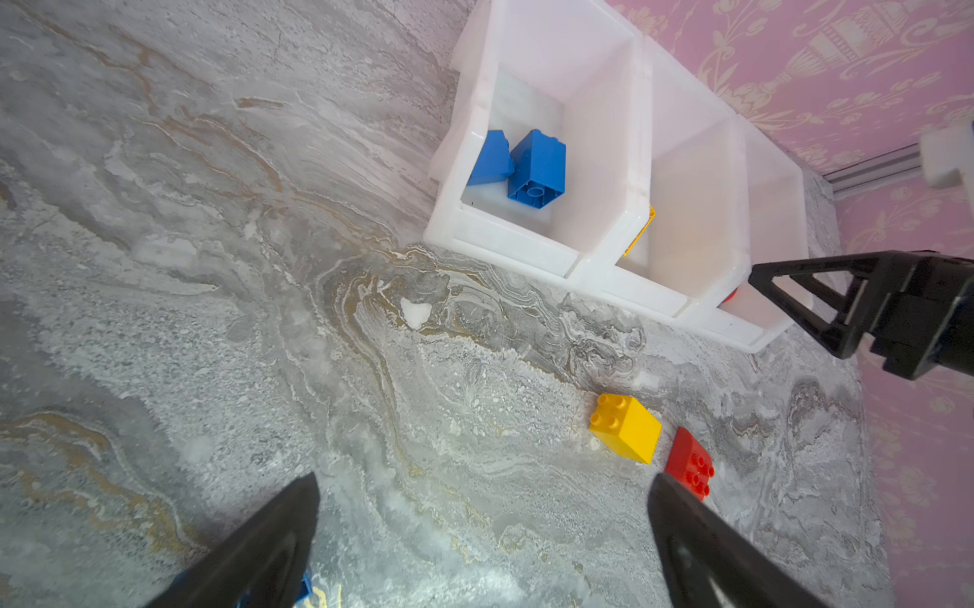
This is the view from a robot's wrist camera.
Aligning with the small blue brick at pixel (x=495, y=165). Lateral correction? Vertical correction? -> The offset is 0.012 m right and 0.057 m up.
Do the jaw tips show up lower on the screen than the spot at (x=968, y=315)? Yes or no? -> Yes.
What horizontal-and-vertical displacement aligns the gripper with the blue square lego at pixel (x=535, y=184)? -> 0.042 m right and 0.044 m up, then it's aligned.
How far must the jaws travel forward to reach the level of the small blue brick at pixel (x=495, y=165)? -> That'd be 0.201 m.
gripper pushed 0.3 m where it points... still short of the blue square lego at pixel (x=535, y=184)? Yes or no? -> No.
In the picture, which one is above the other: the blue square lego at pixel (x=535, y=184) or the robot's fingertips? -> In the picture, the blue square lego at pixel (x=535, y=184) is above the robot's fingertips.
